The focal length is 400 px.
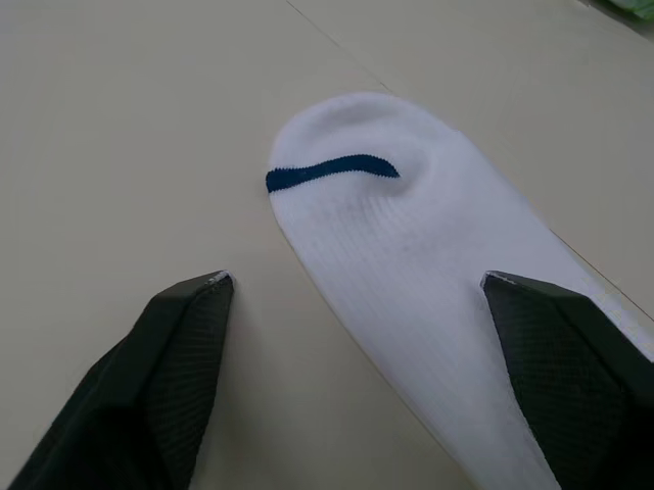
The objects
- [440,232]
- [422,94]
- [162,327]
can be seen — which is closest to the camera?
[162,327]

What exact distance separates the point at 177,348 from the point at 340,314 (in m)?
0.046

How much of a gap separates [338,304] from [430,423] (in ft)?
0.116

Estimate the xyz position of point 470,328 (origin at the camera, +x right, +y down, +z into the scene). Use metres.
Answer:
(0.038, 0.022, 0.106)

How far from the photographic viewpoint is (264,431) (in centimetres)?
8.6

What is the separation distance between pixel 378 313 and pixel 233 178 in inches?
2.23

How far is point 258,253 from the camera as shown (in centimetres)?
10.7

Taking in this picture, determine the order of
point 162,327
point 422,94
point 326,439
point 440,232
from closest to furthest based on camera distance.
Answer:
1. point 162,327
2. point 326,439
3. point 440,232
4. point 422,94

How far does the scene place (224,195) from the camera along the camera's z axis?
114mm

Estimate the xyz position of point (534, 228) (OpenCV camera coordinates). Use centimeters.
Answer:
(6.9, -0.5, 13.1)

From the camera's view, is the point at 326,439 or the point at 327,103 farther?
the point at 327,103

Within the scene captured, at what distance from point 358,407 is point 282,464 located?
2.1 cm

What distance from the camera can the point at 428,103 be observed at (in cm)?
15.1

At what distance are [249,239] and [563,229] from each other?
105 millimetres

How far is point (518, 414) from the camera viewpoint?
0.315 feet

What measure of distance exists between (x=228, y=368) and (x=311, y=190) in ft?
0.179

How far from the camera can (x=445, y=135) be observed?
14.0cm

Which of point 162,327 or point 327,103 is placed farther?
point 327,103

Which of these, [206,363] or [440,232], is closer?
[206,363]

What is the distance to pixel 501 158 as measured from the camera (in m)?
0.144

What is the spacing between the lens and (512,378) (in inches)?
3.53

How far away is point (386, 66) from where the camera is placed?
6.23 inches

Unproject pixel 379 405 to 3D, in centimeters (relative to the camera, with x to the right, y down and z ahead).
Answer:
(1.2, 3.8, 9.4)
